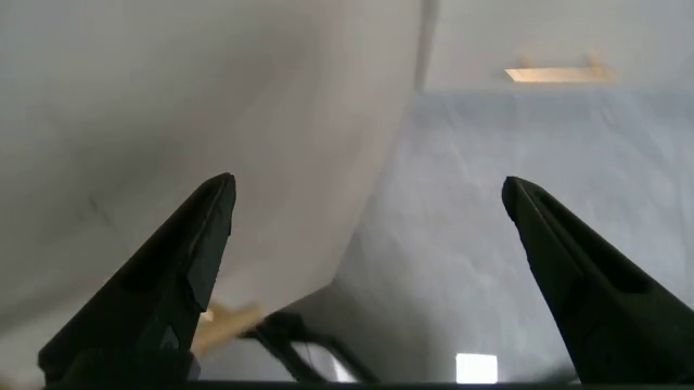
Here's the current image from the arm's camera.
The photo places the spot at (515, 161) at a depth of six hundred ninety-nine millimetres.
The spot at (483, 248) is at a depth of seven hundred three millimetres.
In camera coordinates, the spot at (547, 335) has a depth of six hundred sixty-one millimetres.
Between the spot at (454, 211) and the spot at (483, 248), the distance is ninety millimetres.
